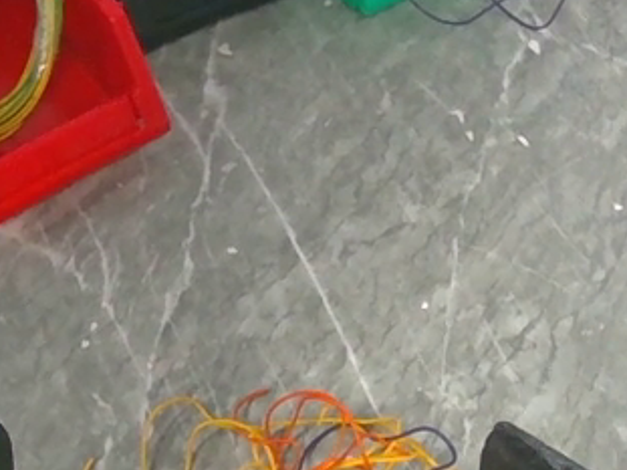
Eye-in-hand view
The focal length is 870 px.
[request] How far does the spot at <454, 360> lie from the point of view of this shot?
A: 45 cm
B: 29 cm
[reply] A: 45 cm
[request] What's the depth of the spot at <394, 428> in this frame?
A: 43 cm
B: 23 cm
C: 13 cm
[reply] A: 43 cm
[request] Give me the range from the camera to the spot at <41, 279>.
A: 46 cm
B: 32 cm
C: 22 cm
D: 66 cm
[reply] A: 46 cm
